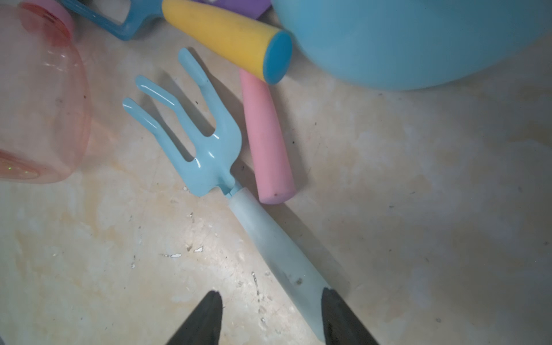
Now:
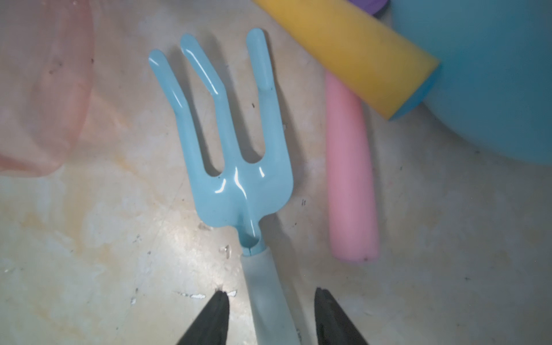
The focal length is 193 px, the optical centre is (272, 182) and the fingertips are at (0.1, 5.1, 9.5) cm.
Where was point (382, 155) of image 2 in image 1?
[298, 117]
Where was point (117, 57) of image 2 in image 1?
[106, 93]
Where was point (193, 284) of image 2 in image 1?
[171, 247]
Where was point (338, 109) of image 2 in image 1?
[248, 88]
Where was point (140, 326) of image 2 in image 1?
[139, 284]
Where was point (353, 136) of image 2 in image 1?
[260, 105]
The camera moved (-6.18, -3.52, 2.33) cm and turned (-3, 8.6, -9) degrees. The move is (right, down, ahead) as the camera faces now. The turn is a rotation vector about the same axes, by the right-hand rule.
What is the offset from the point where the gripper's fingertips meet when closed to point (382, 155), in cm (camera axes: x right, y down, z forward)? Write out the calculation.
In image 1: (298, 117)
Lens distortion: small
Corrected for the turn = (298, 117) rotated by (3, -8.6, 9) degrees = (280, 109)
Disparity in x = 280 - 382 = -102 px
Pixels from centre = 280 - 272 = 8 px
Depth = (focal length · move right - pixels from centre · move ahead) / disparity = (193 · (-6.18) - 8 · 2.33) / (-102) = (-1192.74 - 18.64) / (-102) = -1211.38 / (-102) = 11.9 cm
Right of the camera = (x - centre x) · depth / focal length = (382 - 272) · 11.9 / 193 = 6.8 cm
Down from the camera = (y - centre y) · depth / focal length = (155 - 182) · 11.9 / 193 = -1.7 cm
Offset = (right, down, depth) - fingertips = (6.8, -1.7, 11.9) - (0.1, 5.1, 9.5) = (6.7, -6.8, 2.4) cm
Between the fingers? no
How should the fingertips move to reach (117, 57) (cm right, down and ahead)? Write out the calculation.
In image 1: (106, 93)
Lens distortion: small
Corrected for the turn = (106, 93) rotated by (3, -8.6, 9) degrees = (62, 32)
Disparity in x = 62 - 117 = -55 px
Pixels from centre = 62 - 272 = -210 px
Depth = (focal length · move right - pixels from centre · move ahead) / disparity = (193 · (-6.18) - (-210) · 2.33) / (-55) = (-1192.74 - (-489.3)) / (-55) = -703.44 / (-55) = 12.8 cm
Right of the camera ≈ -10.3 cm
Down from the camera ≈ -7.8 cm
Offset = (right, down, depth) - fingertips = (-10.3, -7.8, 12.8) - (0.1, 5.1, 9.5) = (-10.4, -12.9, 3.3) cm
Between the fingers? no
